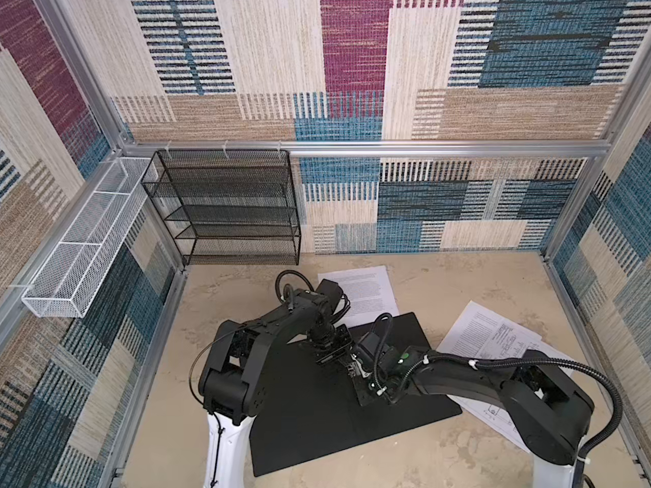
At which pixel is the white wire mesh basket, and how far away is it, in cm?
(71, 281), 72.0 cm
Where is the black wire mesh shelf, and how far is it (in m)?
(219, 207), 1.126 m
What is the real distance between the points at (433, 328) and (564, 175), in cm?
55.6
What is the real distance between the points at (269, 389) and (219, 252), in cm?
75.3
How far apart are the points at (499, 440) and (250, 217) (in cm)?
89.0
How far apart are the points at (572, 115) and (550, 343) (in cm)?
57.0
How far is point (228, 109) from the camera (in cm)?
89.8
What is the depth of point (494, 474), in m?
0.825
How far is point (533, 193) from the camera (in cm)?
111.4
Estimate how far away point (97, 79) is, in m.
0.841
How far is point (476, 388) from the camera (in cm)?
56.3
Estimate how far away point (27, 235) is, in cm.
68.8
